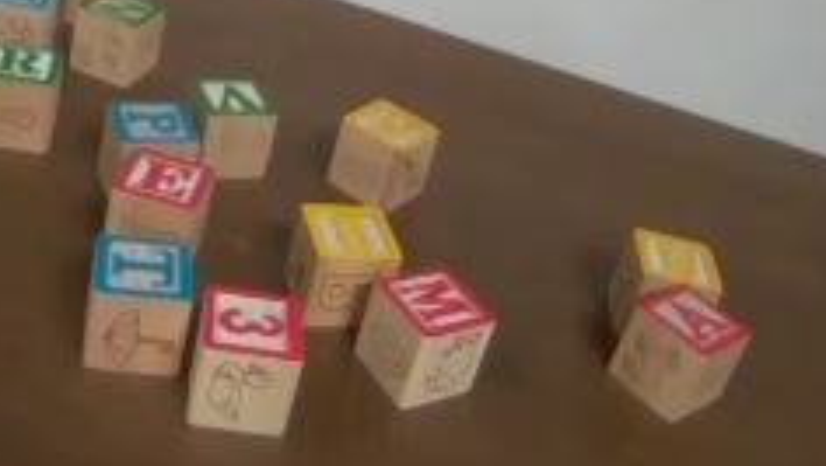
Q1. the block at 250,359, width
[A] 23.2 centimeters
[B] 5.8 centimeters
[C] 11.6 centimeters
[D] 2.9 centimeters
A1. D

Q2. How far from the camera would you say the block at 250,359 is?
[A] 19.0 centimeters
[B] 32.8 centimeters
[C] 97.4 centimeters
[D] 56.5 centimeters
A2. B

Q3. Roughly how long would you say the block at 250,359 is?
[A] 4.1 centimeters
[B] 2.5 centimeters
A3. A

